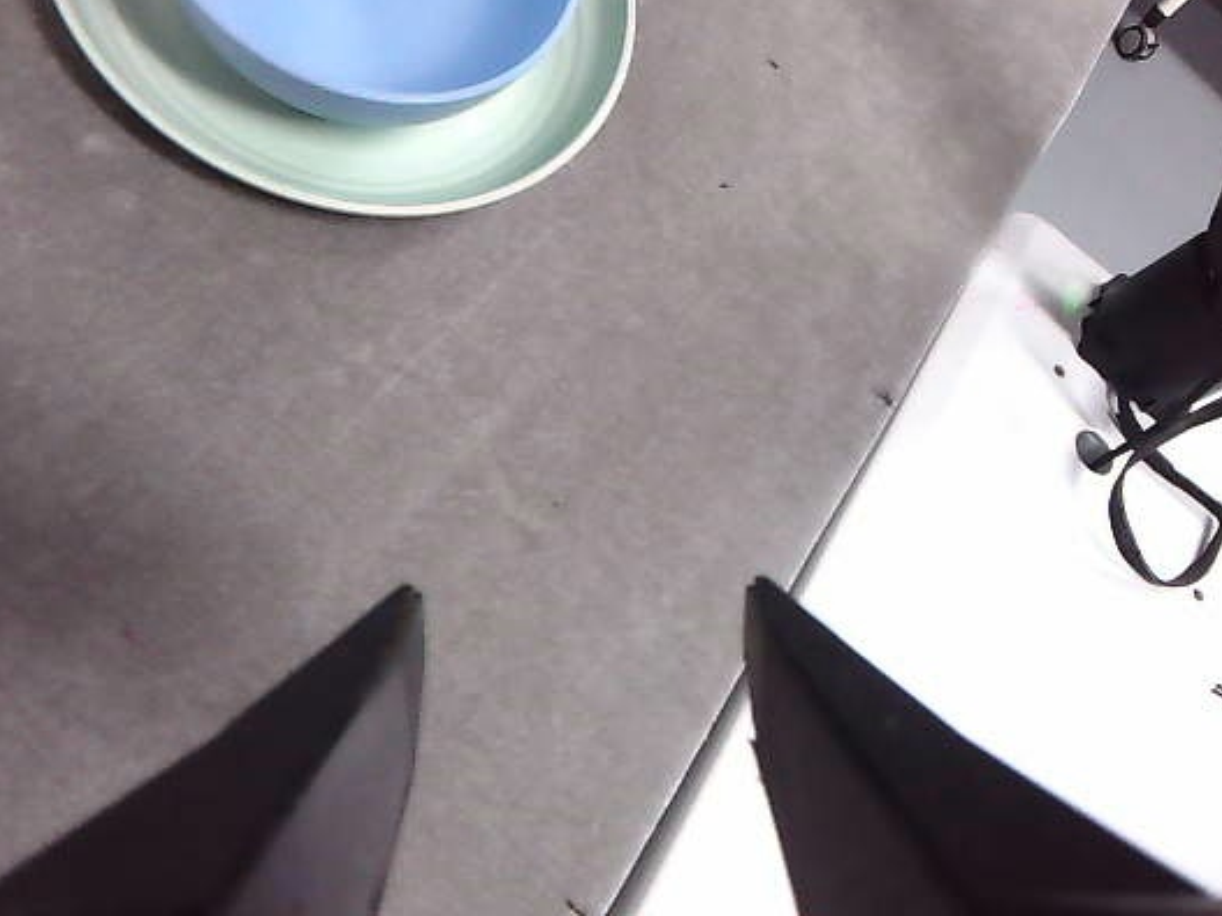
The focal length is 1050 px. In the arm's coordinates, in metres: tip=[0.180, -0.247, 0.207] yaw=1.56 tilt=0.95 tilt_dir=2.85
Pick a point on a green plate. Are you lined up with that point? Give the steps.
Green plate: at (527, 128)
Going straight down, the gripper lands at: (337, 827)
Error right in the image ≈ 0.038 m
Error up in the image ≈ 0.237 m
Image right, in the arm's axes = (cos(yaw), sin(yaw)) = (cos(1.56), sin(1.56)) = (0.011, 1.000)
Image up, in the arm's axes = (-sin(yaw), cos(yaw)) = (-1.000, 0.011)
Move = error right × image right + error up × image up = 0.038 × (0.011, 1.000) + 0.237 × (-1.000, 0.011) = (-0.237, 0.041) m
Goal = tip + move = (0.180, -0.247) + (-0.237, 0.041) = (-0.057, -0.206) m
Length of the move = √((-0.237)² + 0.041²) = 0.241 m
Lined up (within 0.02 m)? 0.241 ≥ 0.02, so no
